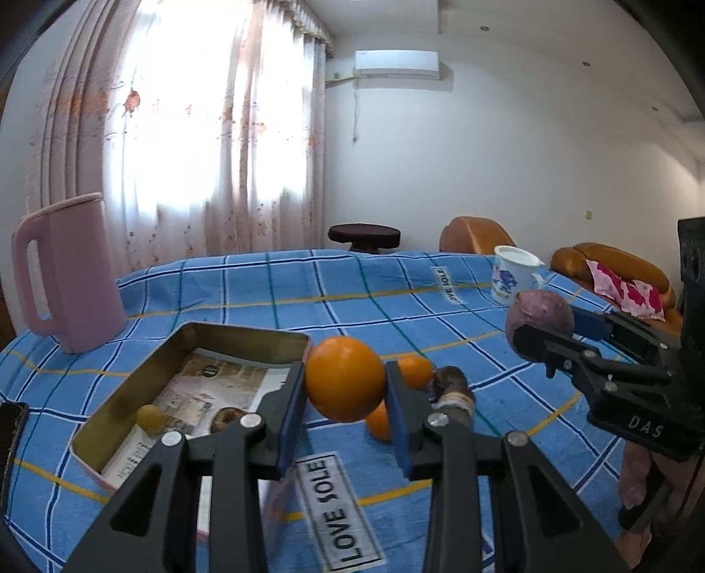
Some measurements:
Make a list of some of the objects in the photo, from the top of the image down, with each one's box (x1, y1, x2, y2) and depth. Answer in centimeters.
1. brown leather sofa: [439, 216, 516, 255], 133.6 cm
2. dark brown stool: [328, 223, 401, 254], 208.9 cm
3. white floral mug: [492, 246, 545, 306], 40.8 cm
4. small yellow-green fruit: [137, 404, 167, 435], 16.1 cm

